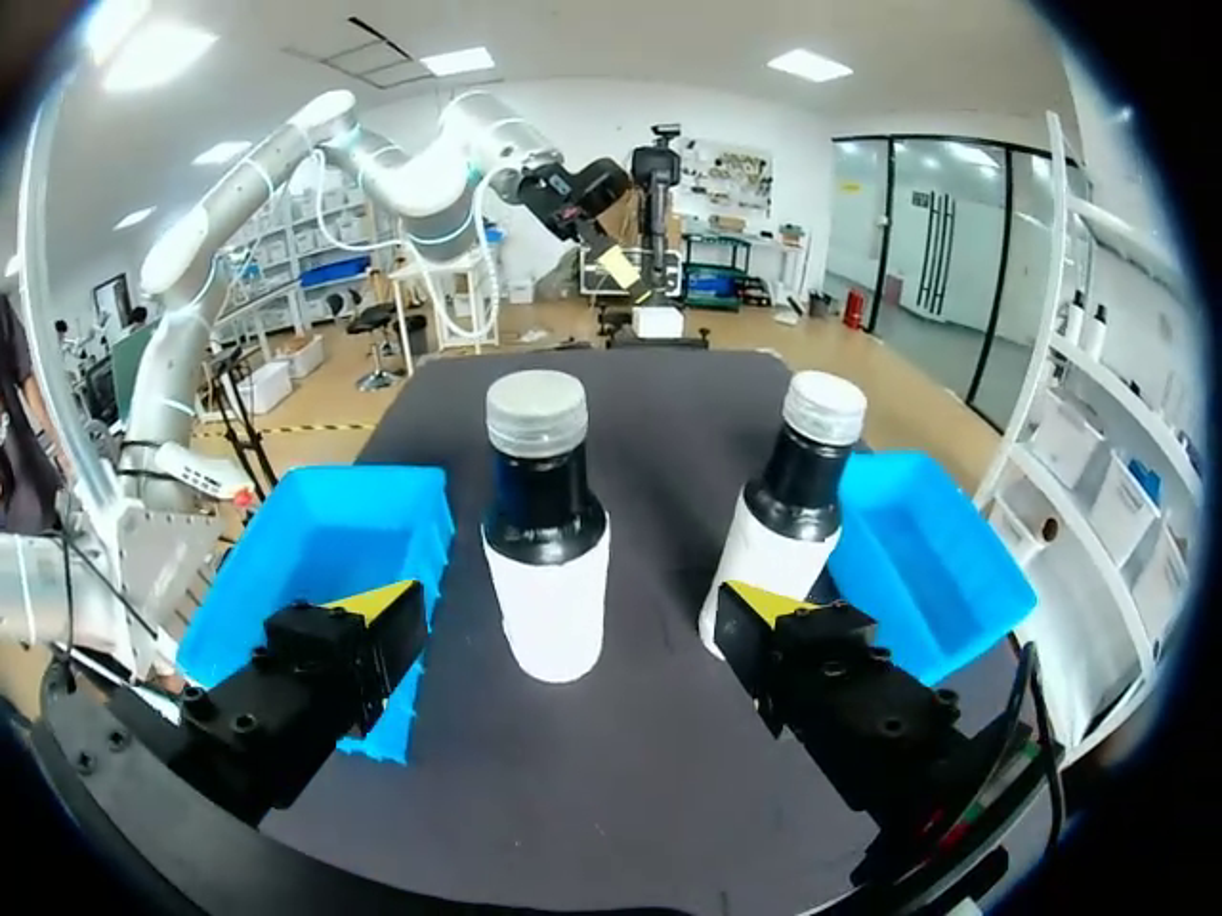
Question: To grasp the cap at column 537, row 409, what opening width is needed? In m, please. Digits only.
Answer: 0.037

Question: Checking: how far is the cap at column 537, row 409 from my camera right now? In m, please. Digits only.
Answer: 0.143

